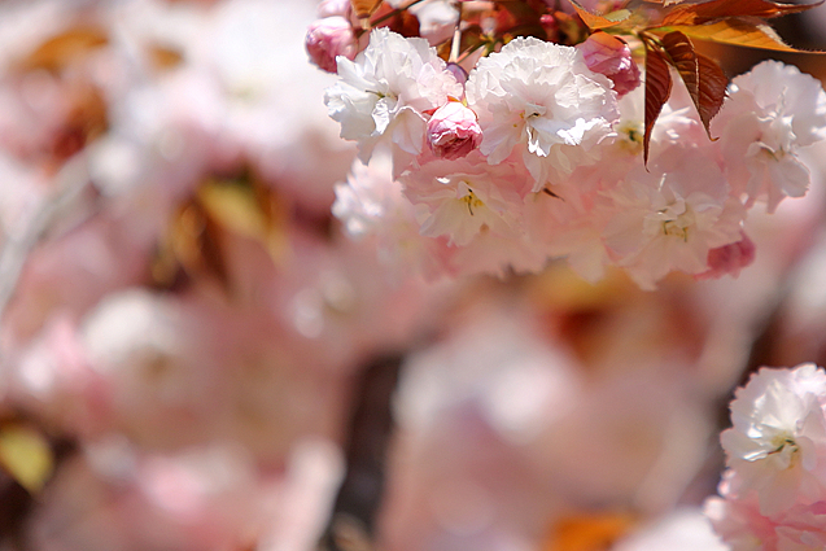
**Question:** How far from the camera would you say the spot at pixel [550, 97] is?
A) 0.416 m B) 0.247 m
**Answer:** A) 0.416 m

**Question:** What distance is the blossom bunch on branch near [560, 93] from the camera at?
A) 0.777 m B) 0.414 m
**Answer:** B) 0.414 m

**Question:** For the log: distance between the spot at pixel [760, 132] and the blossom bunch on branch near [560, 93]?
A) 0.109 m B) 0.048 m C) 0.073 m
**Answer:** C) 0.073 m

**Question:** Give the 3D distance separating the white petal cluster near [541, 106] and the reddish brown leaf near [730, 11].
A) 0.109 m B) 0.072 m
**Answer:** B) 0.072 m

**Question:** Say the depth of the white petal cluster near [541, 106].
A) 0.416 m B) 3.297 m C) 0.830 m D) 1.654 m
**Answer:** A) 0.416 m

